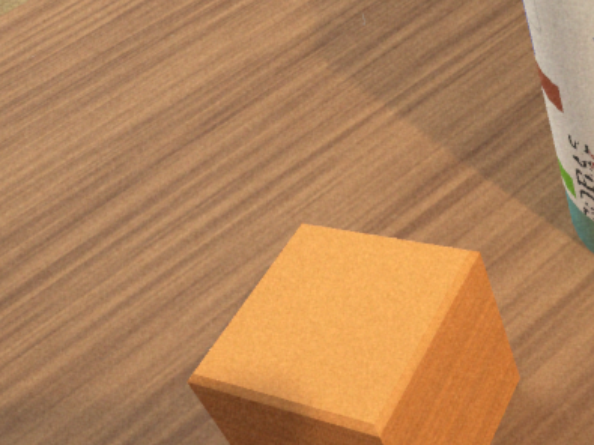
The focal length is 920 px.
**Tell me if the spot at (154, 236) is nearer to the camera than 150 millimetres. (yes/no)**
no

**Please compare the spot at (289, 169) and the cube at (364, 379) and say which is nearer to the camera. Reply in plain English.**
The cube at (364, 379) is closest.

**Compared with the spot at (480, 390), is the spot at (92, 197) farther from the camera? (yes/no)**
yes

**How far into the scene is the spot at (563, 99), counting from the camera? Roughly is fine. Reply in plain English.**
Around 211 millimetres.

